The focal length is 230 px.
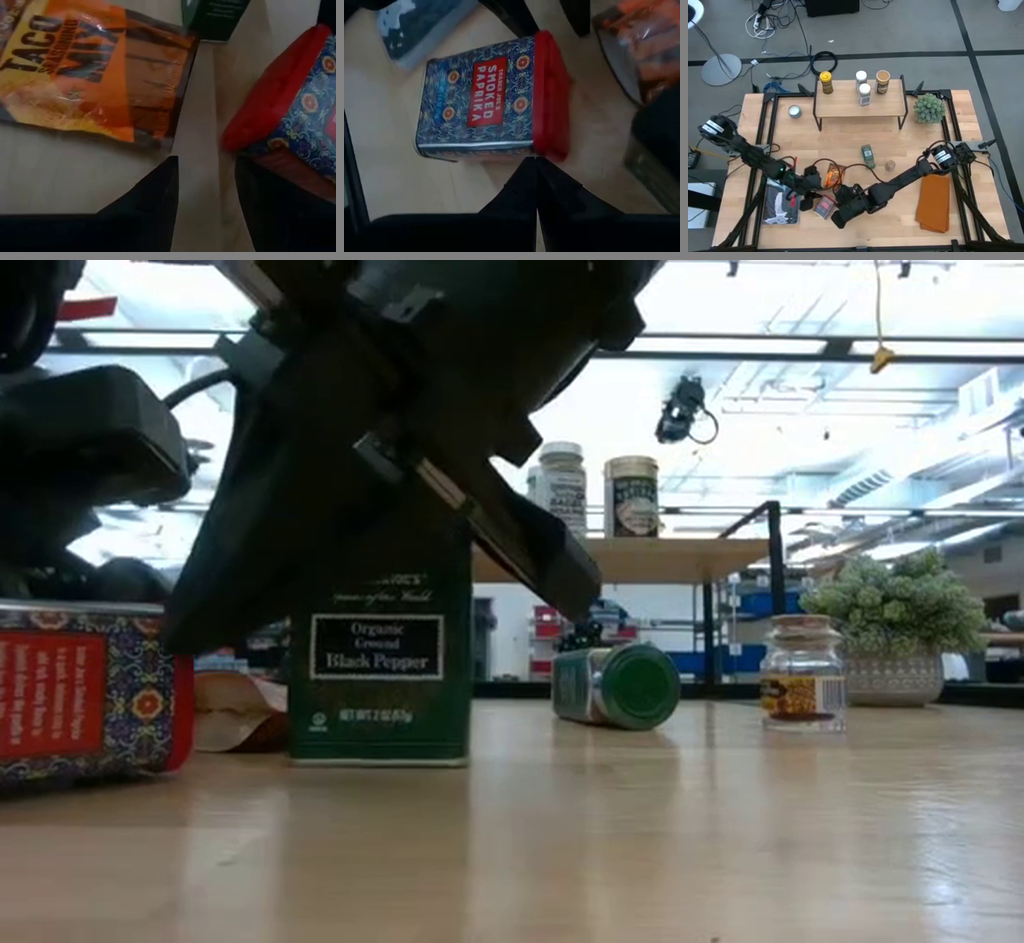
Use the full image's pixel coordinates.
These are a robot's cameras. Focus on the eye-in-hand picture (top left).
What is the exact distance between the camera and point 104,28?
113 mm

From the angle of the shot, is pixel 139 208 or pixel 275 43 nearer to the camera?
pixel 139 208

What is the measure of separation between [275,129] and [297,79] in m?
0.024

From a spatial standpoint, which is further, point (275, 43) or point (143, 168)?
point (275, 43)

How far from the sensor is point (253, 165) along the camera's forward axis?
0.302 ft

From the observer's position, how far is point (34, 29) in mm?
116

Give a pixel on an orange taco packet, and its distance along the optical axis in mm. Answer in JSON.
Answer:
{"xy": [81, 63], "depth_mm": 107}

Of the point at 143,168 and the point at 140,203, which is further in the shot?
the point at 143,168

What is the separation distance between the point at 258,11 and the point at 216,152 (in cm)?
11.1

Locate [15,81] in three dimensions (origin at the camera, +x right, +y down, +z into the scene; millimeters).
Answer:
(-67, -20, 106)

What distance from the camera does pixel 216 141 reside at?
0.399ft

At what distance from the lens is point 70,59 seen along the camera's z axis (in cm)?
10.8

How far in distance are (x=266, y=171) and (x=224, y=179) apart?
0.034 meters

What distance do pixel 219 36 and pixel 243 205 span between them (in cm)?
10.2

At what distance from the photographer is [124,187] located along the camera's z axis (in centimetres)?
10.7

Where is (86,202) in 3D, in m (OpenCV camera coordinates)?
(-0.036, 0.034, 0.103)

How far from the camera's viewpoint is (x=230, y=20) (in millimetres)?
132

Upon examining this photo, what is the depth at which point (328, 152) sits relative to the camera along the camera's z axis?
0.260ft
